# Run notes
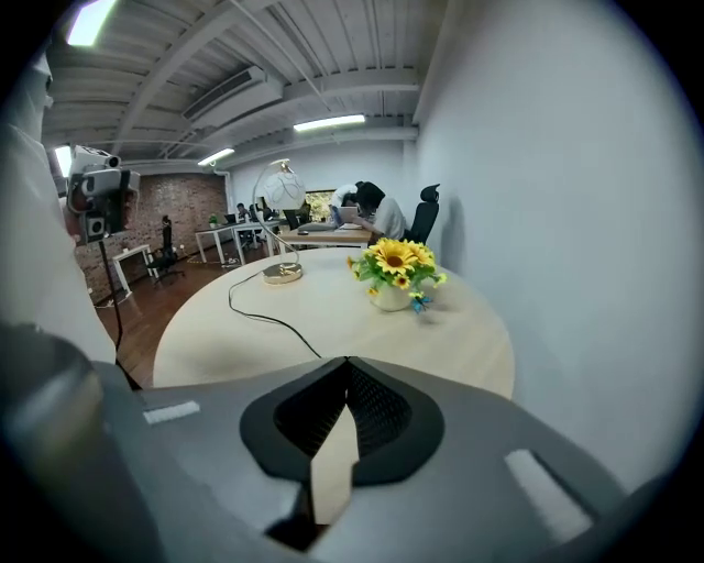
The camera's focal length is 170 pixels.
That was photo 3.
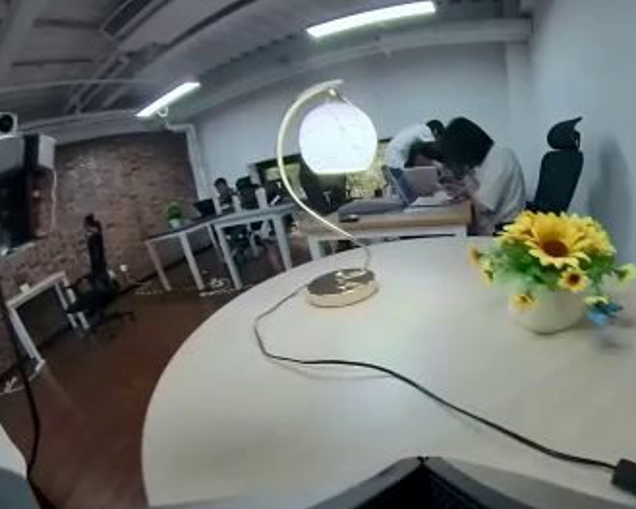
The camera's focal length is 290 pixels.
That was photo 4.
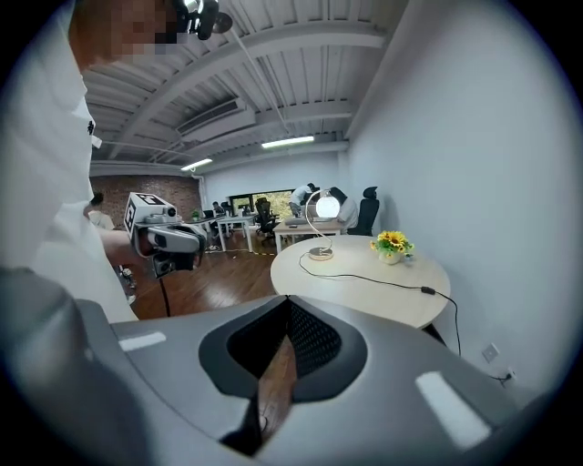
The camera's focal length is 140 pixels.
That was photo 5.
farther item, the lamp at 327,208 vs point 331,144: point 331,144
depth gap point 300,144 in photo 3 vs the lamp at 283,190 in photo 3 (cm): 264.9
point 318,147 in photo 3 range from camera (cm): 337.8
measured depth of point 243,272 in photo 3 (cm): 63.3
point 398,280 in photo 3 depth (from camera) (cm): 32.9
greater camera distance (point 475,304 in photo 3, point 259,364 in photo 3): point 475,304 in photo 3
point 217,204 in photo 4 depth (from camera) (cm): 409.3
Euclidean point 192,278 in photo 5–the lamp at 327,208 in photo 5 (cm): 225.9
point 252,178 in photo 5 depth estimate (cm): 444.1
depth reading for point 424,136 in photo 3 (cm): 200.7
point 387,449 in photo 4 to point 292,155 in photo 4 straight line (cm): 483.4
